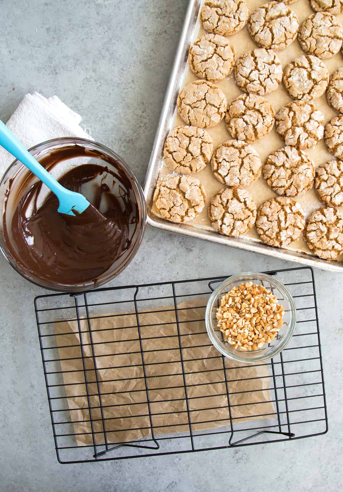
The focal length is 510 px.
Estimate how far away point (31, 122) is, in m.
0.71
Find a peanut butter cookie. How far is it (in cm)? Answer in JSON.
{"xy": [179, 198], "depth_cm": 70.3}
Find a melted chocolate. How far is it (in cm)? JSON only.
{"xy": [73, 233], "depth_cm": 64.4}
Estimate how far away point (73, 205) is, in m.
0.60
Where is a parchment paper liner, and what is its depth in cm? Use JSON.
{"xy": [157, 376], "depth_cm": 72.3}
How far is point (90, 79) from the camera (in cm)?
74.0
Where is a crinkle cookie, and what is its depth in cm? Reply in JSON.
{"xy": [289, 171], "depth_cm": 70.6}
